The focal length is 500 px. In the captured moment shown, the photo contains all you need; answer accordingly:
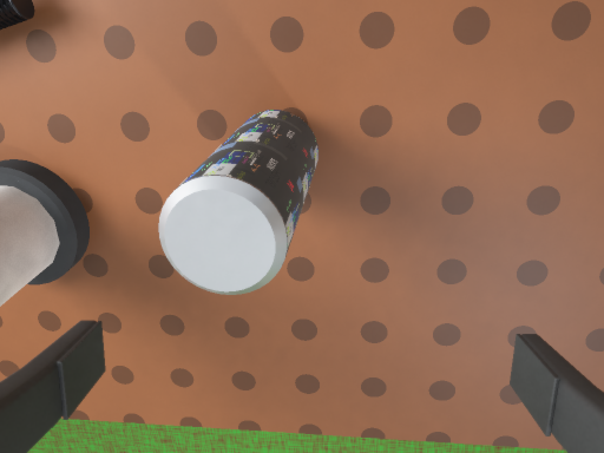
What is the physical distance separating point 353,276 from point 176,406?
197 mm

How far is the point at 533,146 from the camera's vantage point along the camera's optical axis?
298 mm

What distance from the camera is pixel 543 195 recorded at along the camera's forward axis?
0.309m

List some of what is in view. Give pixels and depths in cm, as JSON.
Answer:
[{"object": "can", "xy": [241, 205], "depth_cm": 19.0}]

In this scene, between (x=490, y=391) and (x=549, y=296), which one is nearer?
(x=549, y=296)

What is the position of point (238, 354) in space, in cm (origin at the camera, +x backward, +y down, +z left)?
(-39.1, 10.0, 4.9)

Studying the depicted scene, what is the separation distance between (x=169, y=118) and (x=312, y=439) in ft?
3.753

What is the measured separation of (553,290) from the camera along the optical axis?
0.335 metres

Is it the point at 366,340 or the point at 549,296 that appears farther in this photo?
the point at 366,340

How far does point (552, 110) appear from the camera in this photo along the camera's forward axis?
0.289 m

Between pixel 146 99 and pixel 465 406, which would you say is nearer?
pixel 146 99

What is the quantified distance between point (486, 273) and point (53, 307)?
1.070ft

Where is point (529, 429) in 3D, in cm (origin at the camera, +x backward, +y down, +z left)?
(-38.5, 15.6, -17.4)

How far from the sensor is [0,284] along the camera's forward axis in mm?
288

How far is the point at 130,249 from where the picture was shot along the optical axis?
1.195ft

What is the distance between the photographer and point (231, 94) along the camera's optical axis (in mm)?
309

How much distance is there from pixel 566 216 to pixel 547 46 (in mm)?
104

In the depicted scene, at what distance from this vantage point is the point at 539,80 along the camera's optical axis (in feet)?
0.929
